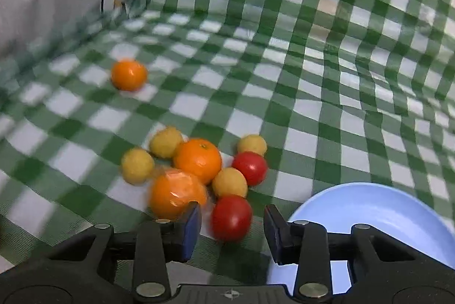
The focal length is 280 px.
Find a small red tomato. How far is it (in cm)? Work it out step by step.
Location: (231, 213)
Endpoints: (231, 195), (231, 240)
Span in the image = 240 - 195 = 45 px
Actual span ≈ 2.9 cm
Distance from the camera = focal length · actual span / span in the image = 280 · 2.9 / 45 = 18.0 cm
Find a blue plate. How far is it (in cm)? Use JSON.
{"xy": [338, 207], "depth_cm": 21.3}
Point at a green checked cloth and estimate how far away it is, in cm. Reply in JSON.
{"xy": [361, 32], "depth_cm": 45.0}
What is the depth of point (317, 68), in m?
0.40
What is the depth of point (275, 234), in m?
0.10
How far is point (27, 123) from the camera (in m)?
0.22
